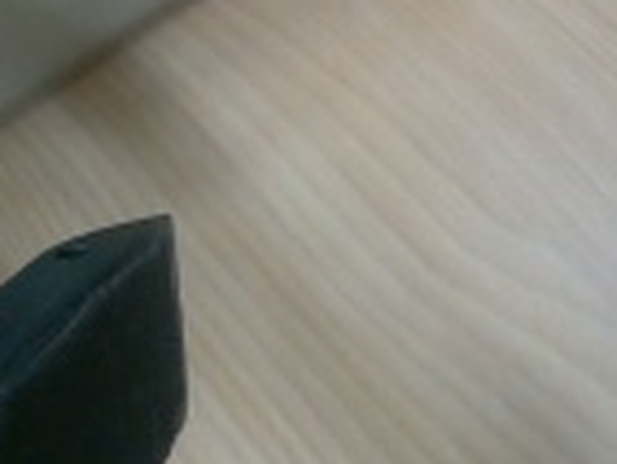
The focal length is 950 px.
> From the camera's point of view, which is nearer: the surface at [207, 308] or the surface at [59, 356]? Return JSON.
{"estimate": "surface at [59, 356]"}
> Distance from camera to the surface at [269, 10] minus distance to the surface at [553, 365]: what is it in cm? No need to be exact. Return JSON.
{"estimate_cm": 9}
> Give me the depth of the surface at [417, 317]. Use cm. No need to be exact. Return JSON.
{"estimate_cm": 21}
> Tell me how far it is between the surface at [553, 365] and the surface at [216, 339]. Use cm. No need to be exact. Return JSON.
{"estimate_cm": 8}
> How much distance separates the camera from the surface at [212, 409] in cm? No need to be exact. Return JSON.
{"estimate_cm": 21}
